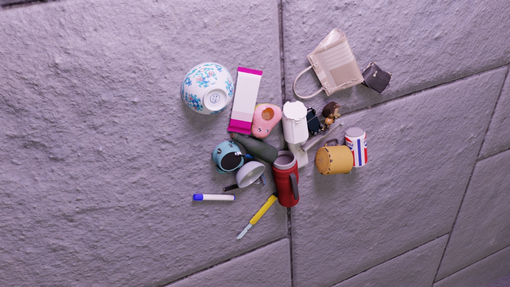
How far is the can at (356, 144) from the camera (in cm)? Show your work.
Opposite edges: (355, 126), (357, 167)
Actual size ≈ 14.3 cm
Size in the image = √((357 - 355)² + (167 - 126)²) = 41 px
Focal length ≈ 370 px
Depth = focal length × actual size / size in the image = 370 × 14.3 / 41 = 129.0 cm
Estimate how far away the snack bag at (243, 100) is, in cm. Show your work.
Opposite edges: (250, 68), (238, 132)
Actual size ≈ 18.4 cm
Size in the image = √((250 - 238)² + (132 - 68)²) = 65 px
Depth = focal length × actual size / size in the image = 370 × 18.4 / 65 = 104.7 cm
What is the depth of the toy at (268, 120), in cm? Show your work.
Opposite edges: (263, 103), (263, 138)
Actual size ≈ 10.4 cm
Size in the image = 138 - 103 = 35 px
Depth = focal length × actual size / size in the image = 370 × 10.4 / 35 = 109.9 cm
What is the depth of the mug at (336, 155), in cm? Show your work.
Opposite edges: (315, 157), (353, 157)
Actual size ≈ 13.3 cm
Size in the image = 353 - 315 = 38 px
Depth = focal length × actual size / size in the image = 370 × 13.3 / 38 = 129.5 cm
